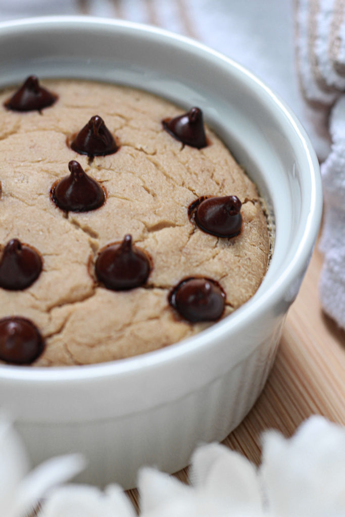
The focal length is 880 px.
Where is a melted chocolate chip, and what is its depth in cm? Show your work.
Position in the image: (198, 300)
Endpoints: (168, 295), (224, 304)
Span in pixels = √((224 - 168)² + (304 - 295)²) = 57 px
Physical span ≈ 1.0 cm
Depth = focal length · physical span / span in pixels = 880 · 1.0 / 57 = 15.4 cm
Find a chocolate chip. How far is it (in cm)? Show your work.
Position in the image: (122, 265)
Endpoints: (95, 270), (150, 261)
Span in pixels = √((150 - 95)² + (270 - 261)²) = 56 px
Physical span ≈ 1.0 cm
Depth = focal length · physical span / span in pixels = 880 · 1.0 / 56 = 15.7 cm
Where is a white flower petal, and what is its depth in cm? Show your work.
Position in the image: (227, 477)
Endpoints: (195, 452), (261, 505)
Span in pixels = √((261 - 195)² + (505 - 452)²) = 85 px
Physical span ≈ 1.2 cm
Depth = focal length · physical span / span in pixels = 880 · 1.2 / 85 = 12.4 cm
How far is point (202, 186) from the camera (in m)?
0.181
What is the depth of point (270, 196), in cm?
18.3
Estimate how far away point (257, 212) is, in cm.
18.0
